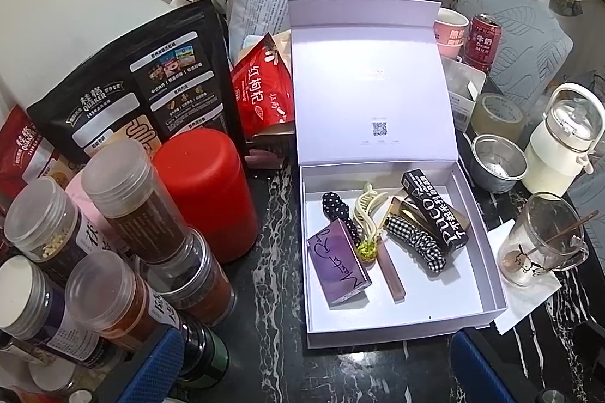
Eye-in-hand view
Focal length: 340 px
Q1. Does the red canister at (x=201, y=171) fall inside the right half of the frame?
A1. no

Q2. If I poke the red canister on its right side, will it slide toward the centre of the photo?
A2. no

